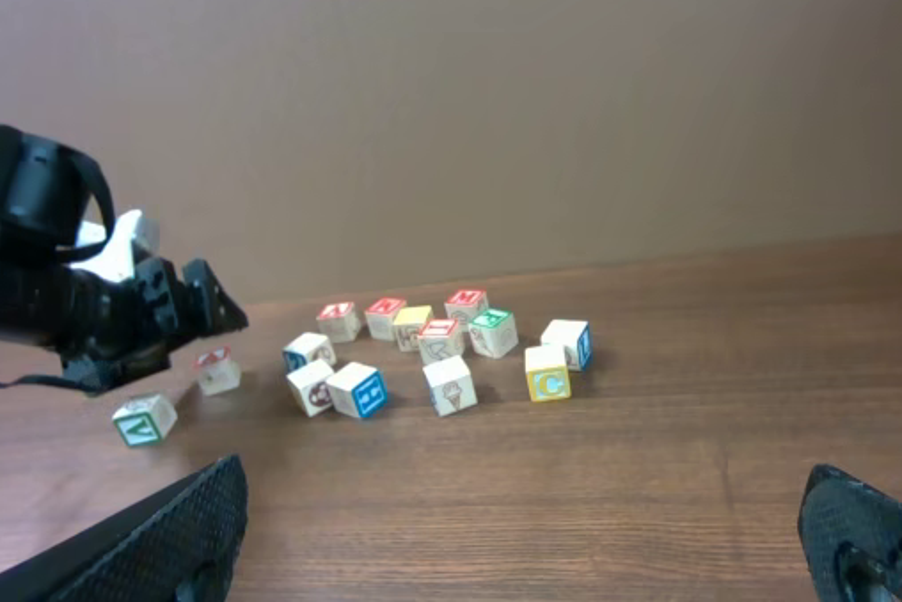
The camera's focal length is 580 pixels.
**what is distance of the yellow-faced cube at pixel (547,370) to the camera**
Roughly 41.9 centimeters

**how wide would u say the green-marked cube at pixel (490,325) is**
Roughly 4.0 centimeters

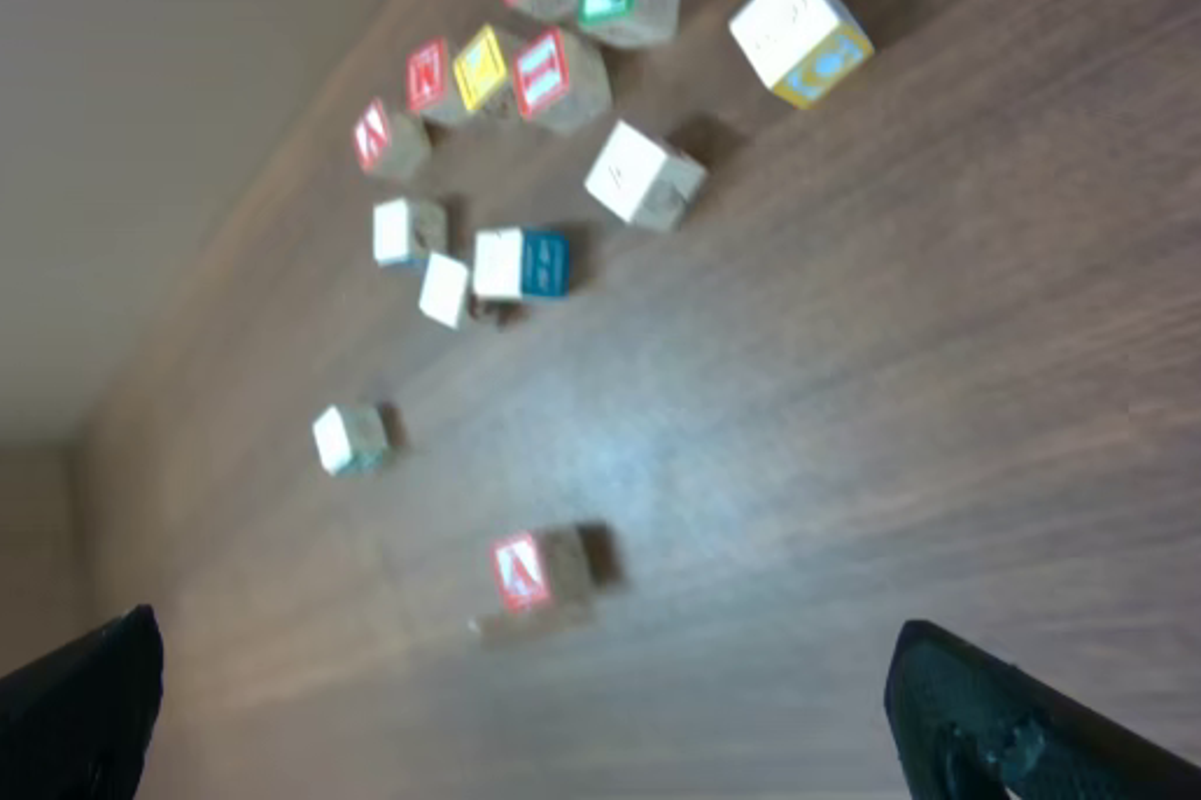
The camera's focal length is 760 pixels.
**what is distance of the yellow-faced cube at pixel (798,33) to the camera**
Roughly 24.8 centimeters

**how wide would u say the picture cube at pixel (642,180) is**
Roughly 4.1 centimeters

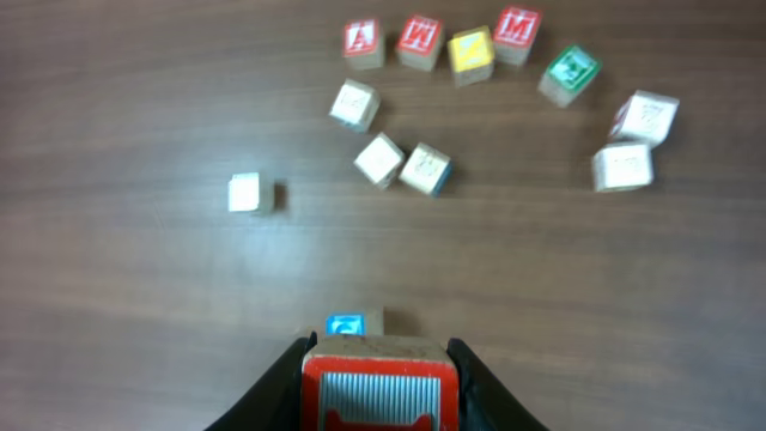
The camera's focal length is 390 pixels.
**what is distance of the yellow-faced cube at pixel (472,53) to the camera**
Roughly 32.3 centimeters

**how wide would u say the yellow-faced cube at pixel (472,53) is**
Roughly 3.5 centimeters

